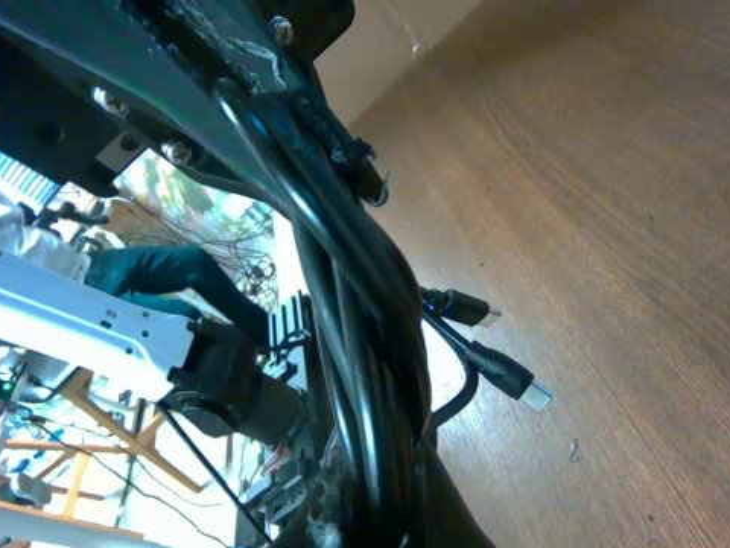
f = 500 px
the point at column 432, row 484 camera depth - 6.9 centimeters.
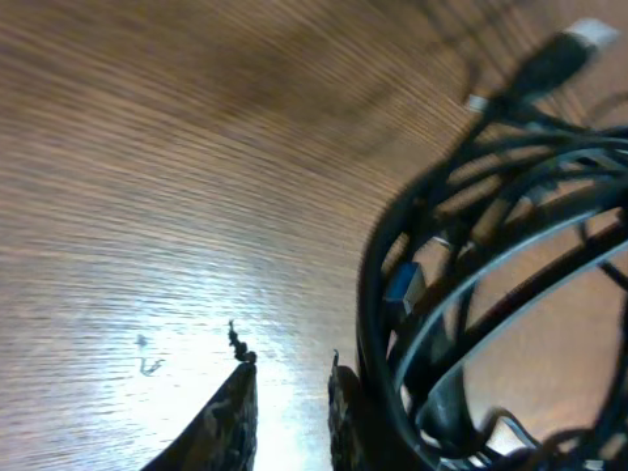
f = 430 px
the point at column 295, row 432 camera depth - 21.0 centimeters.
